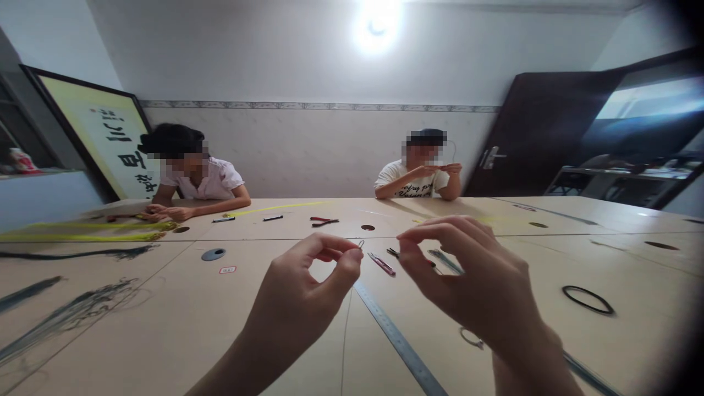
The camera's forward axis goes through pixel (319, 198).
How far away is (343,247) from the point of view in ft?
0.471

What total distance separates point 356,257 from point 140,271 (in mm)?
620

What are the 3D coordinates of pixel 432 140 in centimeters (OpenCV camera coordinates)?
(66.0, -45.2, 101.3)

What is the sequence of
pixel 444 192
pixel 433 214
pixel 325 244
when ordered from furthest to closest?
1. pixel 444 192
2. pixel 433 214
3. pixel 325 244

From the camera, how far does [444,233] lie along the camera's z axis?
12.4 cm

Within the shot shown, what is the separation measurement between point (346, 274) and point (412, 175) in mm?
892

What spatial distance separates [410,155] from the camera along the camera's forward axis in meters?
1.043

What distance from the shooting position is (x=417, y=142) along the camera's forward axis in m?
1.022

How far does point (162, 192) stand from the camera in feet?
3.089

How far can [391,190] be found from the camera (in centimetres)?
100.7

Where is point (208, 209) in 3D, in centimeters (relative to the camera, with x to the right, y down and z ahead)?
(-52.9, 7.0, 82.9)

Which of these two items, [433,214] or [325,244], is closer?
[325,244]

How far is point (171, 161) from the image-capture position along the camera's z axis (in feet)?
2.547

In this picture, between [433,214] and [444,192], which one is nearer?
[433,214]

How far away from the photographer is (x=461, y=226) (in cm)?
12.8

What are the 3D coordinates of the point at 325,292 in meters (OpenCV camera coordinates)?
(0.004, 0.080, 0.113)

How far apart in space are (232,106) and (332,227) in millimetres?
1897

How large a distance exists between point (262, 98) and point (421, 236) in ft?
6.808

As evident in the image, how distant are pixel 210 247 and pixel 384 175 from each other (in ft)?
3.484

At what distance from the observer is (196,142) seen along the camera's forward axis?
2.590 feet

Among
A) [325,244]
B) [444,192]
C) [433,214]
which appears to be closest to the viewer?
[325,244]

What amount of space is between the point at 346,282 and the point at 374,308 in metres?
0.323
